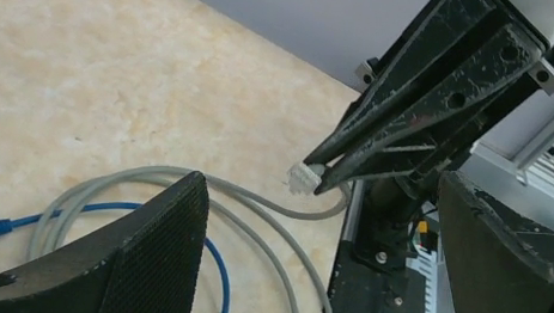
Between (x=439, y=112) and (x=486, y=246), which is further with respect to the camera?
(x=439, y=112)

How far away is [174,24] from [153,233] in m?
0.699

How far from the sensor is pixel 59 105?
1.876ft

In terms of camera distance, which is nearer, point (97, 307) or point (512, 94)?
point (97, 307)

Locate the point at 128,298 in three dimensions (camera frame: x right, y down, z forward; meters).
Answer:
(-0.025, 0.024, 0.091)

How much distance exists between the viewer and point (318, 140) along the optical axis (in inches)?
28.46

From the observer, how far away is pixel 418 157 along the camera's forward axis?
0.288m

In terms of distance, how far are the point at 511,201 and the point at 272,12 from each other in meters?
0.509

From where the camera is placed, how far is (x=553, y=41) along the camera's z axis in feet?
0.789

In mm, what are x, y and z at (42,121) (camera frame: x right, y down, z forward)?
(-238, -37, 548)

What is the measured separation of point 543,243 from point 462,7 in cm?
17.6

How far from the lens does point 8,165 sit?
49.9 centimetres

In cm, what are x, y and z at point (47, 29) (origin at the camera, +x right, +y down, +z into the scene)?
(-27.7, -15.6, 64.1)

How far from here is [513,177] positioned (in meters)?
0.876

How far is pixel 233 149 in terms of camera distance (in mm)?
640

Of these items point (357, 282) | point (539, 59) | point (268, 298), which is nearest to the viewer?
point (539, 59)

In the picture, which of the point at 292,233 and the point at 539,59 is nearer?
the point at 539,59

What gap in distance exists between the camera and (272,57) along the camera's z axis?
812 millimetres

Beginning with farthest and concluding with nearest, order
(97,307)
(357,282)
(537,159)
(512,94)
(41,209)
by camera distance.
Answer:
(537,159) > (357,282) > (41,209) > (512,94) > (97,307)

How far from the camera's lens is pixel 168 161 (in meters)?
0.582

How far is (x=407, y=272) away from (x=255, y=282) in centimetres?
19.8

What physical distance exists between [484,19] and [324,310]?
0.377 metres

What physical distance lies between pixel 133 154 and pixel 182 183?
452 millimetres
